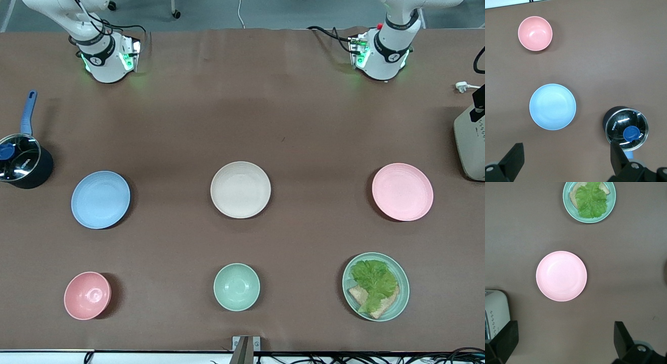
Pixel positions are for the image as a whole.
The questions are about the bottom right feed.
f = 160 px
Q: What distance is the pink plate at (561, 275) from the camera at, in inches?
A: 25.9 inches or so.
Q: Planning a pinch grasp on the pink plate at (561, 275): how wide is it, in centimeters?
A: Probably around 20.1 centimeters.
